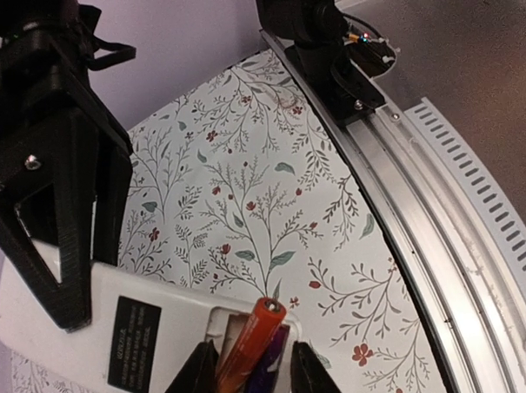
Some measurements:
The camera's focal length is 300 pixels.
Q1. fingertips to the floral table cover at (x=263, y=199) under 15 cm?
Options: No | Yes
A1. No

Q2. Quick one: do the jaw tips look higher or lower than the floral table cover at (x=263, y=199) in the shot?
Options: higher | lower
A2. lower

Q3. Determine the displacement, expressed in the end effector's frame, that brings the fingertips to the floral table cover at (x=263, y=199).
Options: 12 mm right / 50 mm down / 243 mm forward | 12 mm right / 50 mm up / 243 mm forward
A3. 12 mm right / 50 mm down / 243 mm forward

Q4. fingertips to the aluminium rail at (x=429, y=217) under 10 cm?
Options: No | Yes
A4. No

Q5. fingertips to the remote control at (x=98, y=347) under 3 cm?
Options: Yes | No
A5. No

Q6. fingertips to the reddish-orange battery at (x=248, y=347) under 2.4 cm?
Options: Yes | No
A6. Yes

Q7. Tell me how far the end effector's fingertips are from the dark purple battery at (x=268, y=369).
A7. 7 mm

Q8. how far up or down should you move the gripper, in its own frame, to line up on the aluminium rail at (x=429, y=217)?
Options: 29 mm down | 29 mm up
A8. 29 mm down

